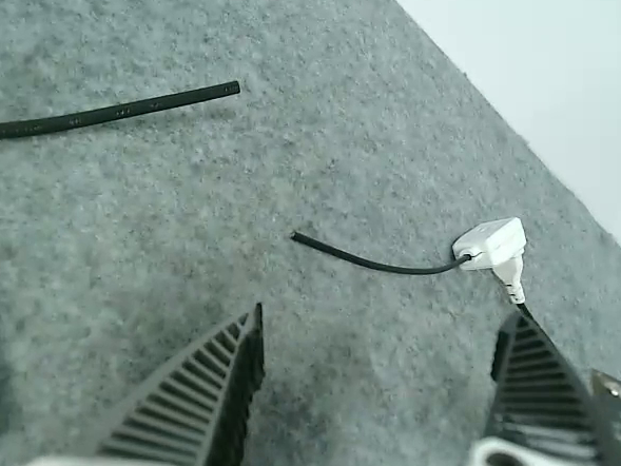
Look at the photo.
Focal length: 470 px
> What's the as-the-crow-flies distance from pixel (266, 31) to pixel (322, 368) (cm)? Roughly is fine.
About 19 cm.
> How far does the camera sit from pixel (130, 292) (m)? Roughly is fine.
About 0.17 m.
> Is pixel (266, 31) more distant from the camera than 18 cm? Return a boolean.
True
